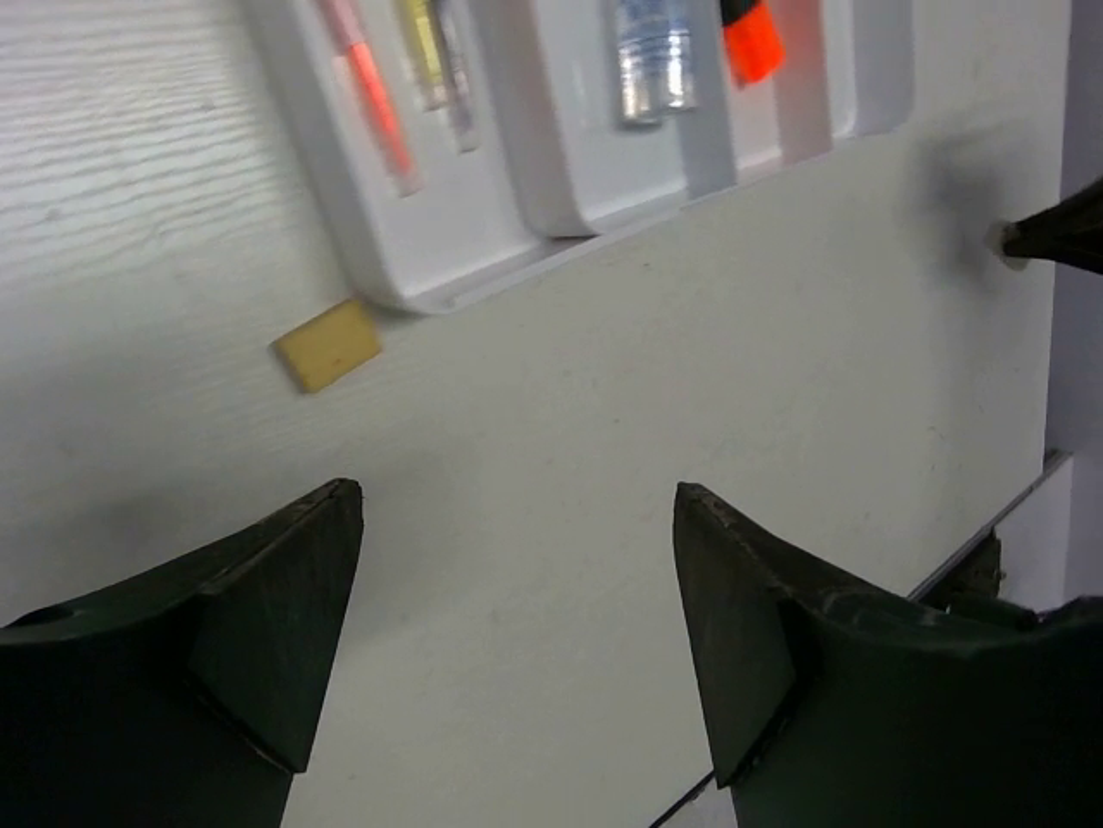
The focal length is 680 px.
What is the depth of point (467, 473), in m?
0.302
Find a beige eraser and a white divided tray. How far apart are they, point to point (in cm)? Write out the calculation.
Beige eraser: pixel (335, 344), depth ≈ 24.6 cm
White divided tray: pixel (557, 181), depth ≈ 26.4 cm
Gap across the image ≈ 10.4 cm
Depth gap = 26.4 - 24.6 = 1.8 cm
Total distance = sqrt(gap across the image^2 + depth gap^2) = sqrt(10.4^2 + 1.8^2) = 10.6 cm
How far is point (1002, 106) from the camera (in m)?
0.524
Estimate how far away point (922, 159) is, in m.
0.471
